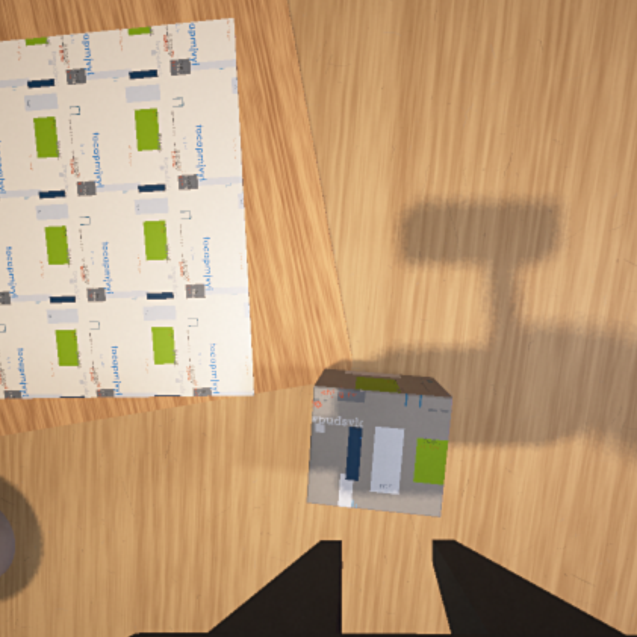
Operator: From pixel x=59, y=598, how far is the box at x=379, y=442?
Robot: Between pixel x=59, y=598 and the box at x=379, y=442, the distance is 10.0 in.
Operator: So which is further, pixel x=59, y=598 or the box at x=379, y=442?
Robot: In terms of distance to the camera, between pixel x=59, y=598 and the box at x=379, y=442 the larger belongs to pixel x=59, y=598.
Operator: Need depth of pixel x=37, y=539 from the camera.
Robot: Measured from the camera, pixel x=37, y=539 is 9.9 in away.
